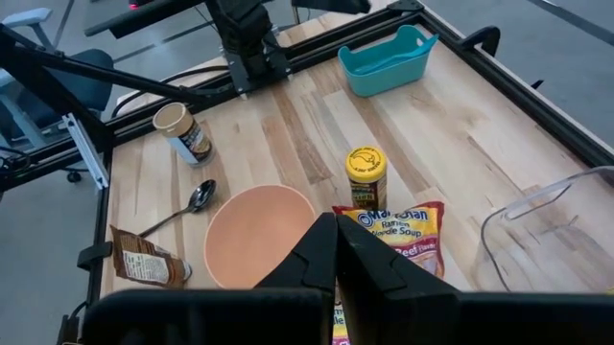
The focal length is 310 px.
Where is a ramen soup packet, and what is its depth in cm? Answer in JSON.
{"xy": [408, 229], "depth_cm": 36.4}
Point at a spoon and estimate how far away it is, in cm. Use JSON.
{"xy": [203, 193], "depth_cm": 51.6}
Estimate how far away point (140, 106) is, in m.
0.715
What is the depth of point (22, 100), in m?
1.284
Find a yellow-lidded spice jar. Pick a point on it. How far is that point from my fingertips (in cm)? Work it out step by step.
Where the fingertips would meet: pixel (336, 227), depth ≈ 10.9 cm
Yellow-lidded spice jar: pixel (366, 161), depth ≈ 37.5 cm
Ahead = object depth - fingertip depth = 37.5 - 10.9 = 26.6 cm
Right of the fingertips ≈ 6.1 cm
Down from the fingertips ≈ -3.4 cm
Straight-line distance = sqrt(ahead^2 + right^2 + down^2) = sqrt(26.6^2 + 6.1^2 + (-3.4)^2) = 27.5 cm
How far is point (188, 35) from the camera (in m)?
2.593
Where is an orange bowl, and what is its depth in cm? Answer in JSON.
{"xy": [261, 223], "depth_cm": 45.4}
